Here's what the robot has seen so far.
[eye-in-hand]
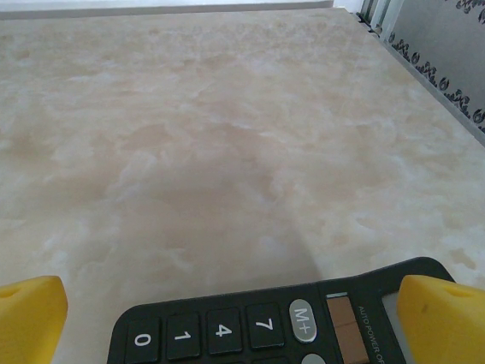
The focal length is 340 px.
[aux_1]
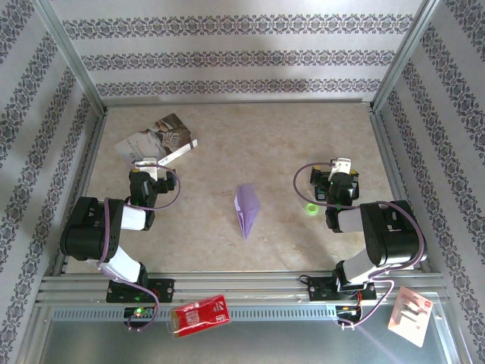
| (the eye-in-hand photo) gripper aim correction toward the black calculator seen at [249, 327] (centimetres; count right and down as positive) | [0.7, 4.9] |
